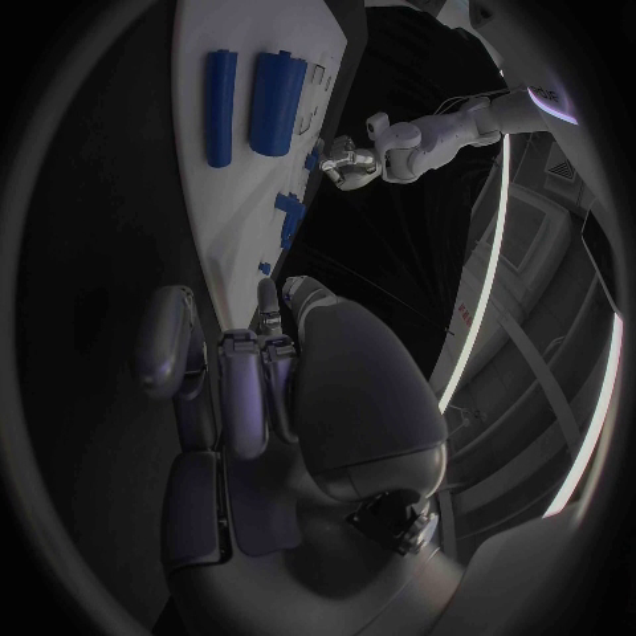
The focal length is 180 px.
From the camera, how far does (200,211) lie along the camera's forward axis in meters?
0.094

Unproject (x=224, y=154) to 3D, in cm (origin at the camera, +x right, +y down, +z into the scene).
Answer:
(-4.7, -7.1, 7.5)

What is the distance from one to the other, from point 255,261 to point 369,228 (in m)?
0.754

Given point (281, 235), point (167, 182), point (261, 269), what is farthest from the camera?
point (281, 235)

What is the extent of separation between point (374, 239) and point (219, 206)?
2.746 feet

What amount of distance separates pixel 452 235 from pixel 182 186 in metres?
1.353

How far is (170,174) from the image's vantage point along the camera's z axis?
6.4cm

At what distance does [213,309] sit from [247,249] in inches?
2.43

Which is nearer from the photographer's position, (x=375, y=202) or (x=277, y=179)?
(x=277, y=179)

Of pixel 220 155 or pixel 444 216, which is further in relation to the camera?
pixel 444 216

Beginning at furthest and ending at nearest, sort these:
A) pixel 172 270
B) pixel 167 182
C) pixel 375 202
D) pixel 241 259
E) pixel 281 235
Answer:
pixel 375 202, pixel 281 235, pixel 241 259, pixel 172 270, pixel 167 182

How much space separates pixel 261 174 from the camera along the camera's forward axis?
0.153 meters

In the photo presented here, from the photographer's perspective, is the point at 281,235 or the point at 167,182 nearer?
the point at 167,182

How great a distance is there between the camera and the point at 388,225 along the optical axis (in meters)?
0.809

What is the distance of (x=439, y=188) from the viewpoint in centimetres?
80.7

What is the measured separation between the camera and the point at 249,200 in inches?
5.78

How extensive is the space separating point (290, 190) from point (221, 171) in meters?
0.193

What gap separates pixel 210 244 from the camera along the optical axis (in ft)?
0.387

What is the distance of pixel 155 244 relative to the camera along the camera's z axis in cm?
7.3

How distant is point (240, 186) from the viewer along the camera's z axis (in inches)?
5.03

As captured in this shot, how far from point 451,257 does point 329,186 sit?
89.1 cm

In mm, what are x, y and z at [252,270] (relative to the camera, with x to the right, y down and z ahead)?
(-69, -43, 199)

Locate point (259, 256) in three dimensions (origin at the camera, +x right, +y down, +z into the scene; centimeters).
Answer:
(-6.4, -5.9, 20.6)
